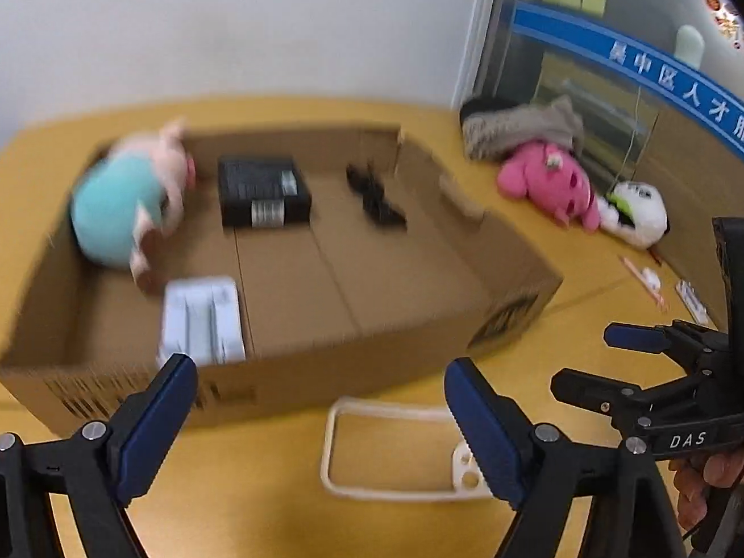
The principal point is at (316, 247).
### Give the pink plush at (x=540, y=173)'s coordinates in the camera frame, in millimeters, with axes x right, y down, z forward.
389, -154, 516

